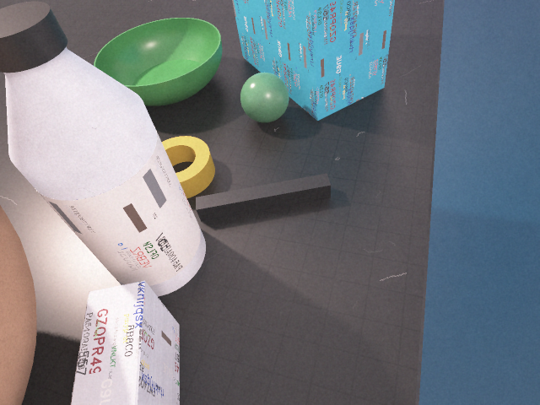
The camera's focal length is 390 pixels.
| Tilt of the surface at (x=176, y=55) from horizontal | 37° |
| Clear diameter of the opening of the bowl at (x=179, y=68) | 123 millimeters |
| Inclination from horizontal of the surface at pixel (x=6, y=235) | 86° |
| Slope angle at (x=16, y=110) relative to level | 60° |
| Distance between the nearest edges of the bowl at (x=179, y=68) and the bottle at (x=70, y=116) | 118 millimeters |
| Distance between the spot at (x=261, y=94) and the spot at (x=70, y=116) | 186 millimeters |
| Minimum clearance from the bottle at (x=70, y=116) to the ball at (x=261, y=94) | 107 millimeters |
